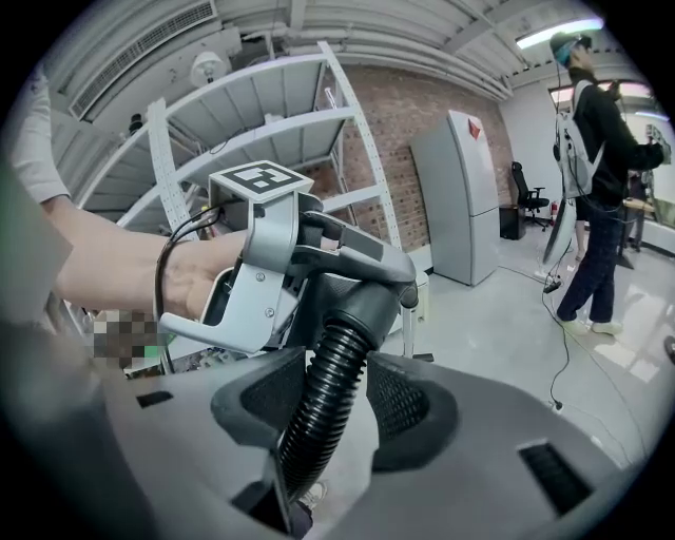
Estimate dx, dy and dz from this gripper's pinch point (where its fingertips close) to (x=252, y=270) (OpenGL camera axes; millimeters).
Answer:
(-53, 56, -3)

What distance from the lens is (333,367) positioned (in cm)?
9.1

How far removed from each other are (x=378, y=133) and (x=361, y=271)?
177.0 centimetres

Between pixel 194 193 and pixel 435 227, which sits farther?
pixel 435 227

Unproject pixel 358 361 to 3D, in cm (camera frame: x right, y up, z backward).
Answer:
(1.5, -5.7, -9.6)

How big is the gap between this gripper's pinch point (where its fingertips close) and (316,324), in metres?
0.04

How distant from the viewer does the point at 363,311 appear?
0.403 ft

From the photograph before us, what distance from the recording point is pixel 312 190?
1.23 metres

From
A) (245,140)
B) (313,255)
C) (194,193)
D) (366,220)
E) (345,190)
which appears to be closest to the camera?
(313,255)

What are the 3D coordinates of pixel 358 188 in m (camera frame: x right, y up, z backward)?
(0.212, 0.781, -1.322)

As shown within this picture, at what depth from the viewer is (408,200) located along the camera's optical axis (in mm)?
1459

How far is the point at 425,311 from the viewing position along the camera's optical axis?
1116 mm

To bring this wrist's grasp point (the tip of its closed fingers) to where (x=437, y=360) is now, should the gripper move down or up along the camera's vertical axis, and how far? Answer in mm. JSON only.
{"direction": "down", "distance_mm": 476}

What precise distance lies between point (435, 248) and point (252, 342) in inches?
73.83

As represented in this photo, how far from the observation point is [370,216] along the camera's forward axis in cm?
142.4

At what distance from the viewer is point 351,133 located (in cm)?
116.3

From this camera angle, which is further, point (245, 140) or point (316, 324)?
point (245, 140)

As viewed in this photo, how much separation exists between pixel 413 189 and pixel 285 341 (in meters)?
1.82

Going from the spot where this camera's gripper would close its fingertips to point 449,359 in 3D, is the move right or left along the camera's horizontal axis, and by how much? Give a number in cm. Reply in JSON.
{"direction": "right", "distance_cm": 71.3}

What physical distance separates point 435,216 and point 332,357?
1742 millimetres

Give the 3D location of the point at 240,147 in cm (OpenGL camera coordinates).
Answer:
(-40.6, 55.7, -52.3)

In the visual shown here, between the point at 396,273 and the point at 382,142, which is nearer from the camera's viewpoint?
the point at 396,273

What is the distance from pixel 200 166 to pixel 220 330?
0.84m

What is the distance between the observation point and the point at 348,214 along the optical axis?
4.432 feet

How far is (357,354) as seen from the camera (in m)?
0.10

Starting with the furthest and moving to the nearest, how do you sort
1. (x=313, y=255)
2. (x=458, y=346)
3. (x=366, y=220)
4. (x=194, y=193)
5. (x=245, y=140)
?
(x=366, y=220) → (x=458, y=346) → (x=194, y=193) → (x=245, y=140) → (x=313, y=255)

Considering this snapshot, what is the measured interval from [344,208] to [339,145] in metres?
0.53
